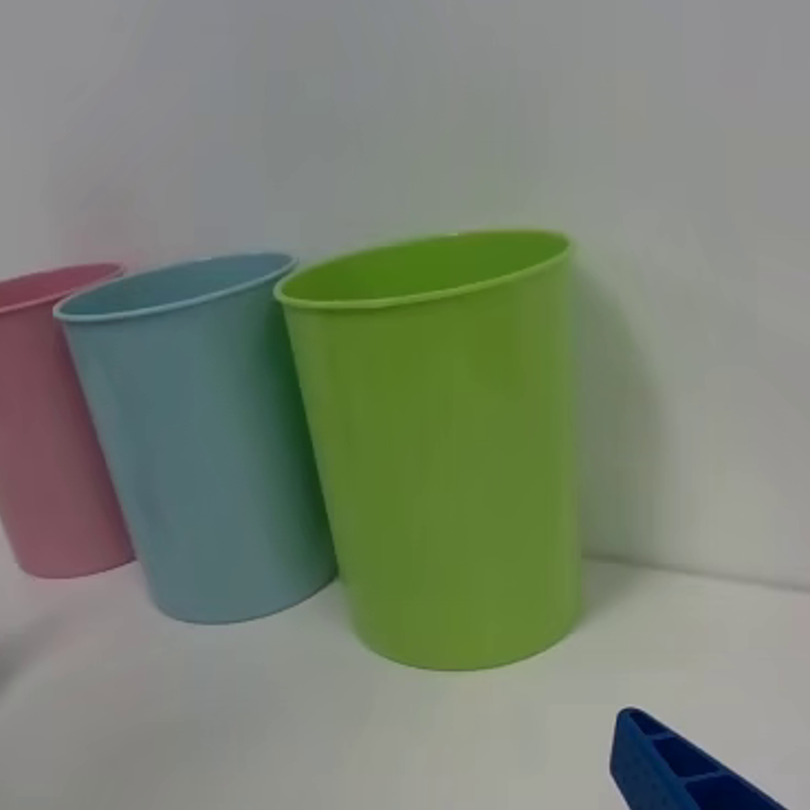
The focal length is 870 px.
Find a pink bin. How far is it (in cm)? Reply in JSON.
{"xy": [31, 419], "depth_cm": 64.1}
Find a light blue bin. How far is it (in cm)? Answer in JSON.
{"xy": [212, 432], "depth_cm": 53.1}
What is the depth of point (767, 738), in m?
0.409
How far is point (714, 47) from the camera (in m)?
0.420
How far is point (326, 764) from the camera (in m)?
0.454
